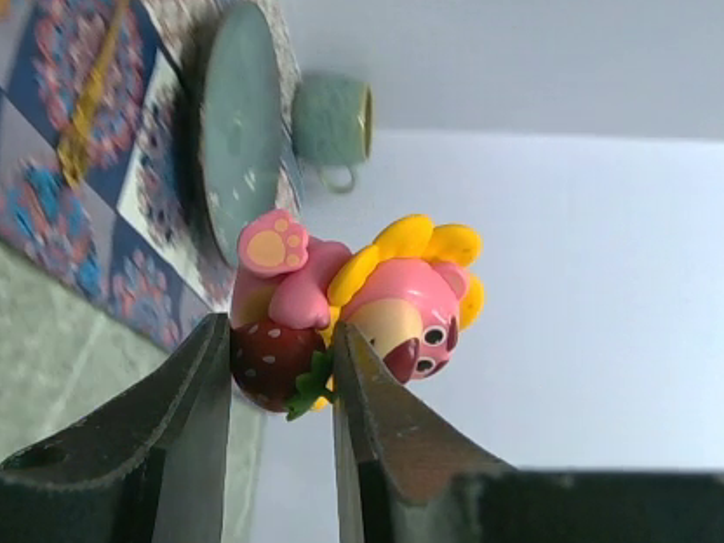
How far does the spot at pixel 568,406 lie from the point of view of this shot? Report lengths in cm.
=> 78.3 cm.
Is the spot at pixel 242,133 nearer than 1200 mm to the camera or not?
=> Yep.
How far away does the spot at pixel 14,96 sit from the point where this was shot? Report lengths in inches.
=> 11.0 in.
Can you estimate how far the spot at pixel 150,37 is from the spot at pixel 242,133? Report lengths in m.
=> 0.170 m.
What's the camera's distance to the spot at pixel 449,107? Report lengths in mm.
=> 854 mm.
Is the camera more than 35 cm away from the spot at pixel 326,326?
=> Nope.
